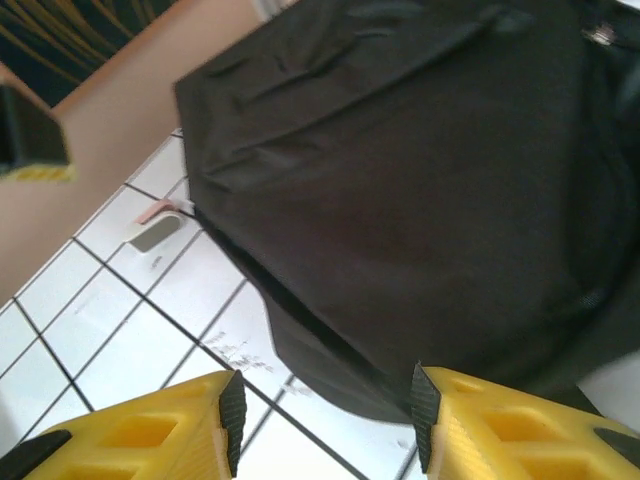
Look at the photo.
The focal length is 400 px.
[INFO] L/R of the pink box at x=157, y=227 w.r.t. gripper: left
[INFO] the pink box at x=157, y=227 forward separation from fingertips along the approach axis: 33cm
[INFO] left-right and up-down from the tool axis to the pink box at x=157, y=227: left: 18cm, then down: 10cm
